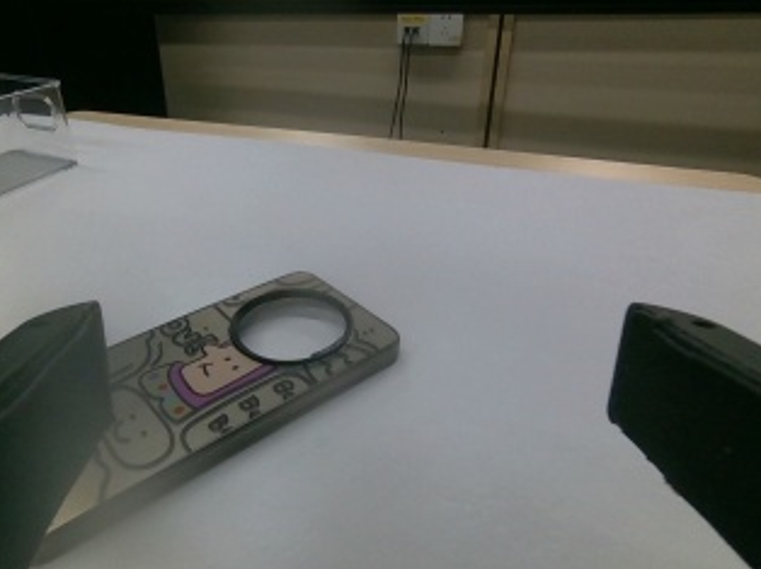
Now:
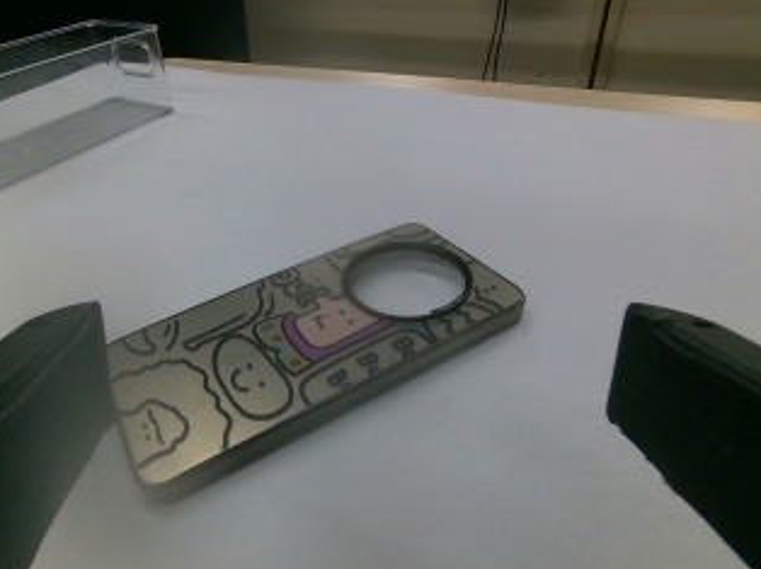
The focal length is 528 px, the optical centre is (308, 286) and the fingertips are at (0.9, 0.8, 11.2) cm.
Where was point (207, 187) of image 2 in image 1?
[105, 240]
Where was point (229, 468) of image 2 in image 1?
[106, 522]
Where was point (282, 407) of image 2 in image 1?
[162, 456]
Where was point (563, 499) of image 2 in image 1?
[427, 526]
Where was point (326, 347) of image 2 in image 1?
[210, 393]
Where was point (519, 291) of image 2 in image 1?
[395, 333]
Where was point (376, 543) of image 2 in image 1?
out of view
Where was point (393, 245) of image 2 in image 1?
[281, 293]
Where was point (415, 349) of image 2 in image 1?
[295, 392]
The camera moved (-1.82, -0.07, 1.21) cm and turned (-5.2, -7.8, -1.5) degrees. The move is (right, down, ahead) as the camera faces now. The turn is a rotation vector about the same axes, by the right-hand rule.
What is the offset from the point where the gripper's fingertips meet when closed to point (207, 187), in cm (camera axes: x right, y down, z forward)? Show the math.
Same point in image 1: (105, 240)
Lens distortion: small
Corrected for the turn = (105, 240) rotated by (5.2, 7.8, 1.5) degrees = (184, 190)
Disparity in x = 184 - 207 = -23 px
Pixels from centre = 184 - 308 = -124 px
Depth = (focal length · move right - pixels from centre · move ahead) / disparity = (528 · (-1.82) - (-124) · 1.21) / (-23) = (-960.96 - (-150.04)) / (-23) = -810.92 / (-23) = 35.3 cm
Right of the camera = (x - centre x) · depth / focal length = (207 - 308) · 35.3 / 528 = -6.8 cm
Down from the camera = (y - centre y) · depth / focal length = (187 - 286) · 35.3 / 528 = -6.6 cm
Offset = (right, down, depth) - fingertips = (-6.8, -6.6, 35.3) - (0.9, 0.8, 11.2) = (-7.7, -7.4, 24.1) cm
Between the fingers? no
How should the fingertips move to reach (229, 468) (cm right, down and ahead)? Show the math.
Same point in image 1: (106, 522)
Lens distortion: small
Corrected for the turn = (106, 522) rotated by (5.2, 7.8, 1.5) degrees = (185, 454)
Disparity in x = 185 - 229 = -44 px
Pixels from centre = 185 - 308 = -123 px
Depth = (focal length · move right - pixels from centre · move ahead) / disparity = (528 · (-1.82) - (-123) · 1.21) / (-44) = (-960.96 - (-148.83)) / (-44) = -812.13 / (-44) = 18.5 cm
Right of the camera = (x - centre x) · depth / focal length = (229 - 308) · 18.5 / 528 = -2.8 cm
Down from the camera = (y - centre y) · depth / focal length = (468 - 286) · 18.5 / 528 = 6.4 cm
Offset = (right, down, depth) - fingertips = (-2.8, 6.4, 18.5) - (0.9, 0.8, 11.2) = (-3.7, 5.6, 7.3) cm
Between the fingers? no
